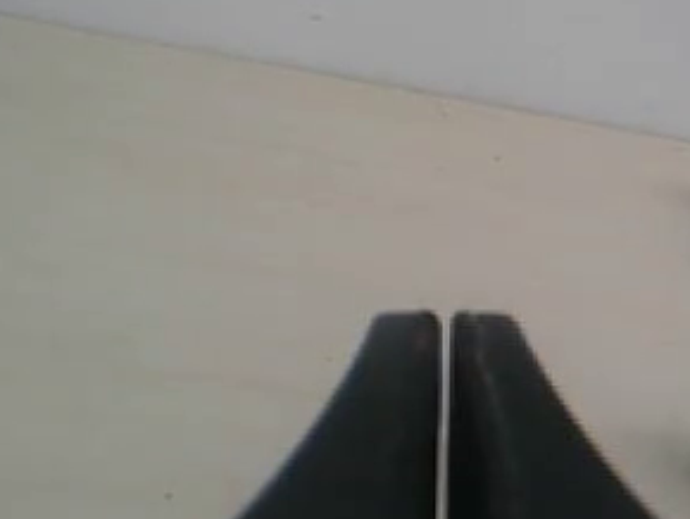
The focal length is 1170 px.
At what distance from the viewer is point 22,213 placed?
526 millimetres

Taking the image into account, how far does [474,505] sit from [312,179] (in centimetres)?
50.2

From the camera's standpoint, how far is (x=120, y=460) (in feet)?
1.365

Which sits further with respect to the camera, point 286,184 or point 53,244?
point 286,184

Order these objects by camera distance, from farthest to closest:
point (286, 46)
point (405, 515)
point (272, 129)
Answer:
point (286, 46), point (272, 129), point (405, 515)

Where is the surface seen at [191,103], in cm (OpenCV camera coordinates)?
(-8.3, -8.4, 63.9)

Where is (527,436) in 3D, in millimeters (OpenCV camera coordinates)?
(14, 14, 92)

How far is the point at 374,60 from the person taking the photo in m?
0.686

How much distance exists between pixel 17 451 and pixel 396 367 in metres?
0.332

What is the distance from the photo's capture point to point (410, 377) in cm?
10.3

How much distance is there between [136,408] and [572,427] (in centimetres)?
35.6

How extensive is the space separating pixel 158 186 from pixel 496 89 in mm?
231

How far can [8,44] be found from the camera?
66.2 cm

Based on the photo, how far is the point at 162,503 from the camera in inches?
15.87

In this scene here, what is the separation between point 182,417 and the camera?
17.17 inches

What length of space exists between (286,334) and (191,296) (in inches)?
1.74

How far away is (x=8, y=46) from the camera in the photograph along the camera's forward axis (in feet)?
2.162

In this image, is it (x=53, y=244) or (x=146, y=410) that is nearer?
(x=146, y=410)

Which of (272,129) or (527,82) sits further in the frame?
(527,82)

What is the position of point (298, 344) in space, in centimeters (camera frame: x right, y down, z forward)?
(-1.8, 3.3, 48.1)

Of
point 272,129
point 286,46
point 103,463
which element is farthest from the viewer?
point 286,46

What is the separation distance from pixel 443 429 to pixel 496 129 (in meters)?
0.576

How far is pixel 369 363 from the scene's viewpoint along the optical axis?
10.5 cm
